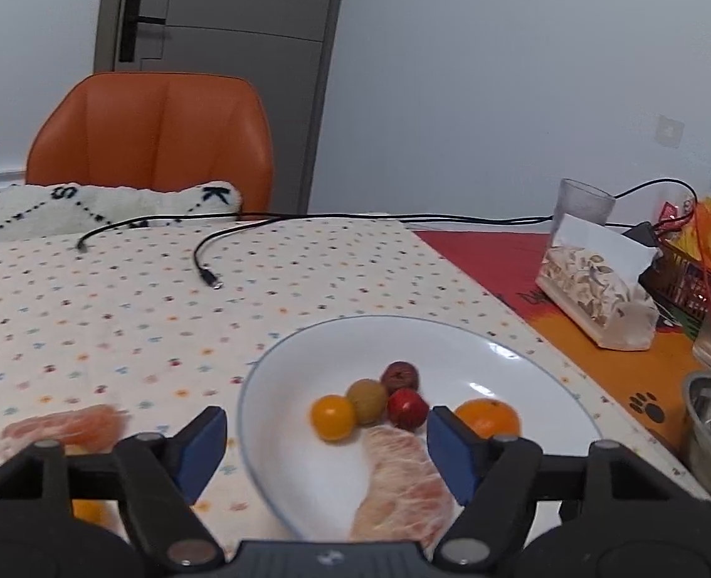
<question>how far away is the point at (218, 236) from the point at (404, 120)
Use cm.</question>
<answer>Somewhere around 102.2 centimetres.</answer>
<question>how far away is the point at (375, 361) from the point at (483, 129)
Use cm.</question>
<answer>Somewhere around 94.9 centimetres.</answer>
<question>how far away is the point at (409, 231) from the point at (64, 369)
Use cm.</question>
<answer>Somewhere around 44.5 centimetres.</answer>
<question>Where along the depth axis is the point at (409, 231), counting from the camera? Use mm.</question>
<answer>Looks like 598 millimetres.</answer>
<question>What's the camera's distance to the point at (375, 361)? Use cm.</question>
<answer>30.2 centimetres from the camera.</answer>
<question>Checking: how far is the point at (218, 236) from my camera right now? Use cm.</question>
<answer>48.0 centimetres, roughly.</answer>
